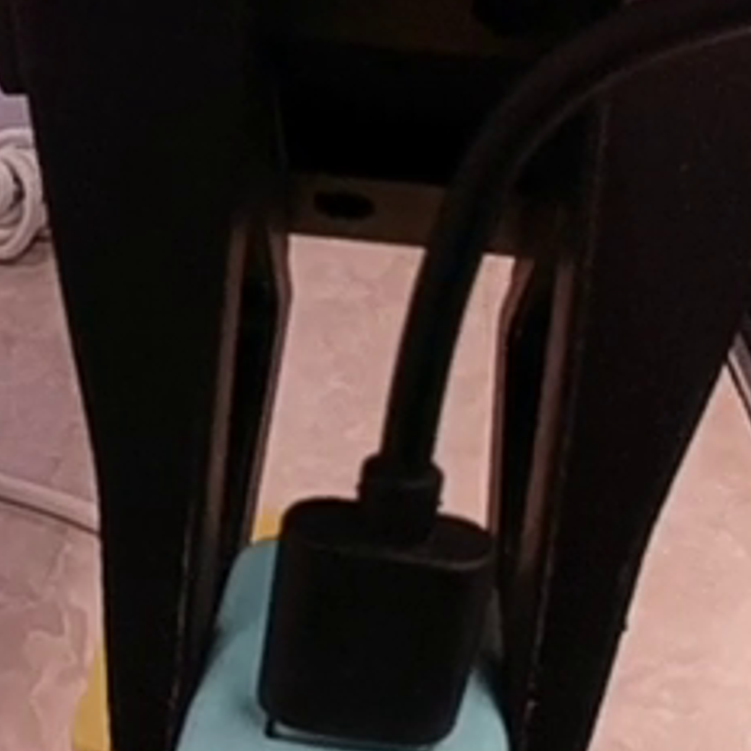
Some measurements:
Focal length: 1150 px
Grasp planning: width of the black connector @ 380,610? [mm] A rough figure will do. 15 millimeters.
